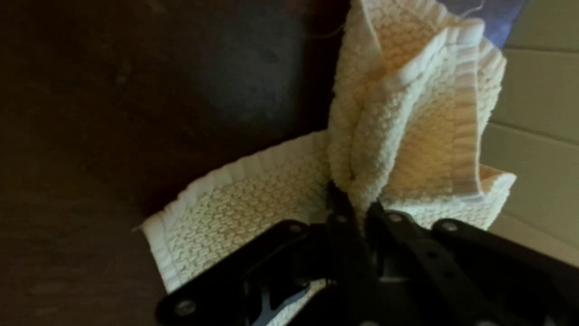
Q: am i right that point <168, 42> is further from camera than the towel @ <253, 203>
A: no
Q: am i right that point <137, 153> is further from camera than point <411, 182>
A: no
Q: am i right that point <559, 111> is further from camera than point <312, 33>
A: yes
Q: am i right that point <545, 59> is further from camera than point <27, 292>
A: yes
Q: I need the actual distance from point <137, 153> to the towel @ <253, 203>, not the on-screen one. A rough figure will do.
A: About 53 mm, straight-line.
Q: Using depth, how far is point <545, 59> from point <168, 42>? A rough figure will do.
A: About 359 mm apart.
